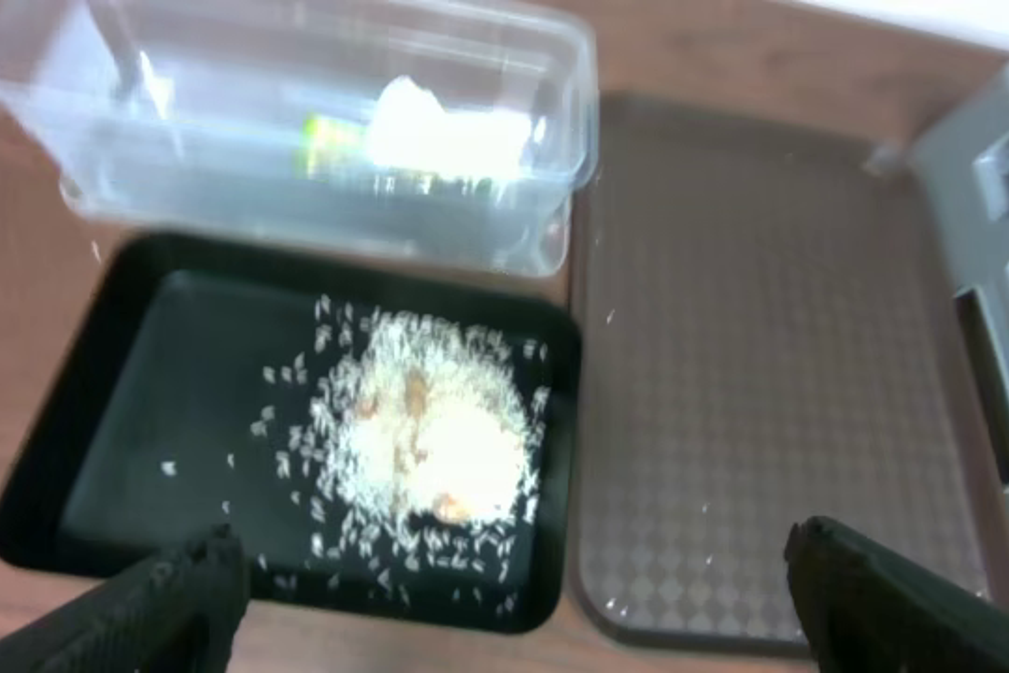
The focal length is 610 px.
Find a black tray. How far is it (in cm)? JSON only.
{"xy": [202, 307], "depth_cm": 37.0}
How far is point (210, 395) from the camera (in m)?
0.349
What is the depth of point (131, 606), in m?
0.071
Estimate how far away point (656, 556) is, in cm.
35.7
